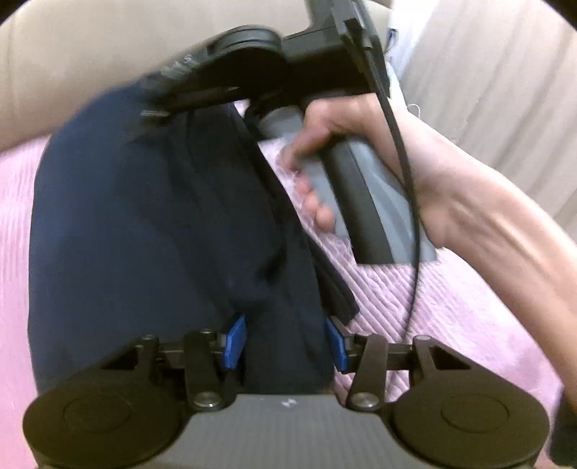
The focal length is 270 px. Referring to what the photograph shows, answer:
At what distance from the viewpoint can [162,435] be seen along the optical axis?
43 mm

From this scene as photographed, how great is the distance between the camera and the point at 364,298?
0.30 meters

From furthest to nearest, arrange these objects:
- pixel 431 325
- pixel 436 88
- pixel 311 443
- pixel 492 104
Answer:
pixel 436 88 > pixel 492 104 > pixel 431 325 > pixel 311 443

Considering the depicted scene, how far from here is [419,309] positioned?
0.30 m

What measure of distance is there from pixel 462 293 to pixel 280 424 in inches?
15.58

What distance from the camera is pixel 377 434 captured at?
0.151 ft

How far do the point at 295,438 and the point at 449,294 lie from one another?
0.37 m

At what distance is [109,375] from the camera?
0.06 meters

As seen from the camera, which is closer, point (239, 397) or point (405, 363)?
point (239, 397)

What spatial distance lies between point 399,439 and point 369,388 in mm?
20

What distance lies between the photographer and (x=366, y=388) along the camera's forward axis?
6.3cm

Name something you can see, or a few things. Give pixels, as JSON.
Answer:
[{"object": "dark navy garment", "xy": [155, 231]}, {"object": "pink ribbed cover", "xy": [415, 307]}]

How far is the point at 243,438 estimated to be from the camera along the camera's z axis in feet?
0.15

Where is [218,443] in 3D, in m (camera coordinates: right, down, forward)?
(-0.015, 0.039, 0.043)

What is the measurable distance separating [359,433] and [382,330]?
0.814 ft

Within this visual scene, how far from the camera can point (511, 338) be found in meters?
0.32

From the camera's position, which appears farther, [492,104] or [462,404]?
[492,104]

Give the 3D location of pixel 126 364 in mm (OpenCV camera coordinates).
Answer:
(-58, 40, 76)
